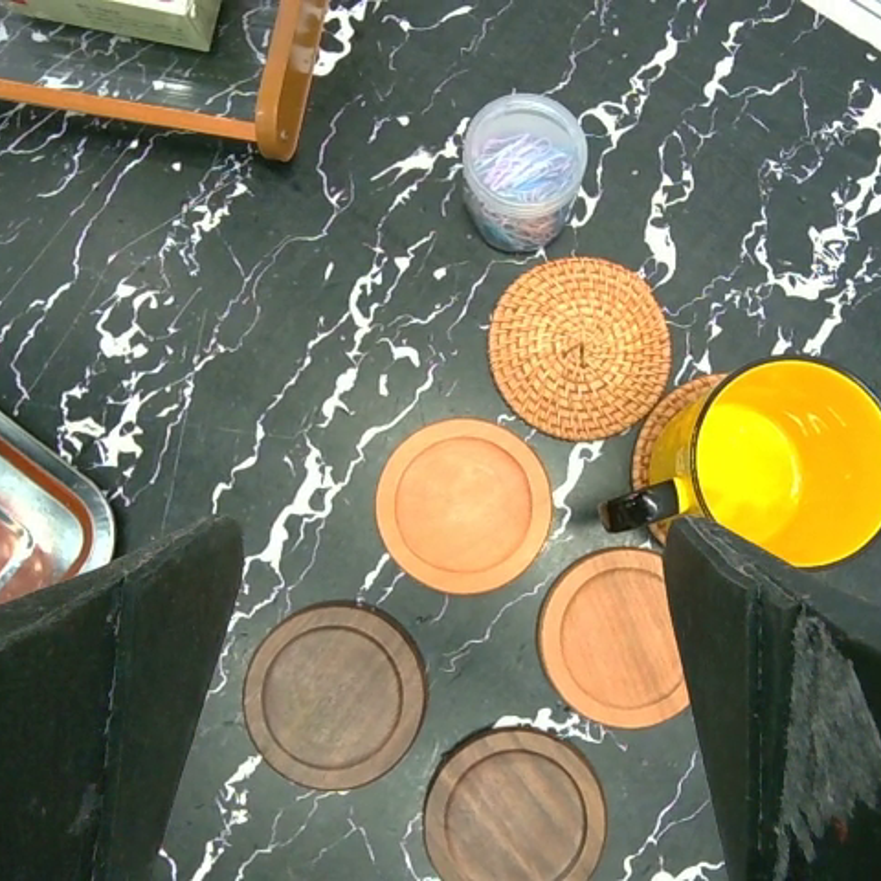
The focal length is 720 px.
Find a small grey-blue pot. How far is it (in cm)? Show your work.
Pixel: (524, 169)
Edge pixels: (525, 94), (525, 252)
Span in pixels = 252 - 94 = 158 px
True span ≈ 7.5 cm
Distance = focal length * true span / span in pixels = 720 * 7.5 / 158 = 34.2 cm
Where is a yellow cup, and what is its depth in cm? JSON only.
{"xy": [793, 459], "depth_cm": 36.7}
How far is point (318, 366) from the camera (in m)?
0.380
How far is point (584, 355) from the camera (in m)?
0.379
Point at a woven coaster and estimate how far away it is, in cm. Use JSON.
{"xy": [582, 349], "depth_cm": 38.1}
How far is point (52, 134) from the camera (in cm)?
38.9
